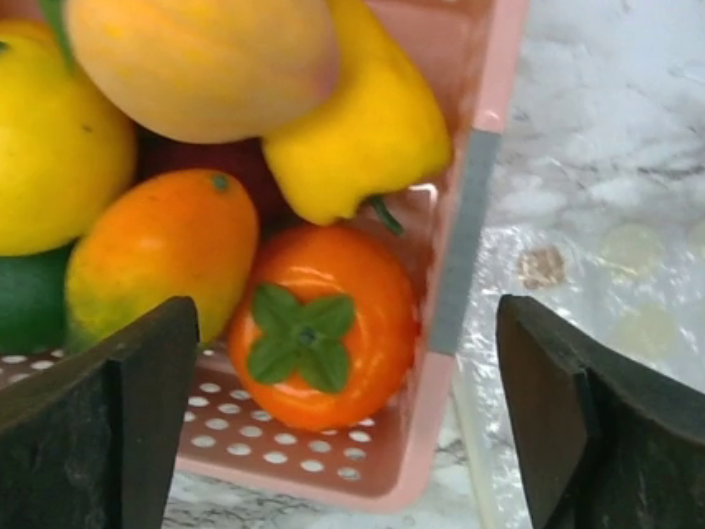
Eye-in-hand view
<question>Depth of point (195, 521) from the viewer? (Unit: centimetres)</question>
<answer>35.8 cm</answer>
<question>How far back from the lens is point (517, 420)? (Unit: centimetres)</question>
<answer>13.3 cm</answer>
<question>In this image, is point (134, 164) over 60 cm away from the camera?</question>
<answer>no</answer>
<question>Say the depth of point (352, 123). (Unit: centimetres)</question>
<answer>23.5 cm</answer>
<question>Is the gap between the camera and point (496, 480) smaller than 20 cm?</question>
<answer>no</answer>
